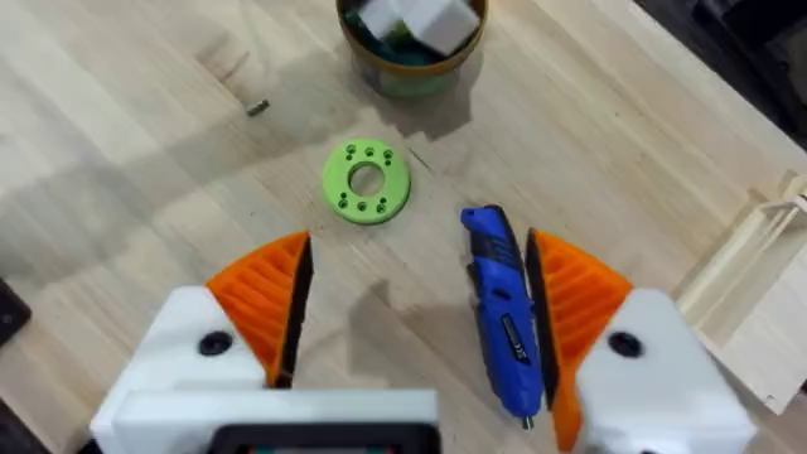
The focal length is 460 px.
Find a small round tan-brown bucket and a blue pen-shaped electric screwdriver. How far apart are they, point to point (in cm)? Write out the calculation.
Small round tan-brown bucket: pixel (399, 81), depth: about 43.4 cm
Blue pen-shaped electric screwdriver: pixel (497, 266), depth: about 44.1 cm
Difference across the image: about 19.9 cm
Depth difference = 44.1 - 43.4 = 0.7 cm
Distance = sqrt(difference across the image^2 + depth difference^2) = sqrt(19.9^2 + 0.7^2) = 19.9 cm
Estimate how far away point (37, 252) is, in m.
0.461
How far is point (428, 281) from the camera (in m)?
0.476
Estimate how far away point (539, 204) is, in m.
0.495
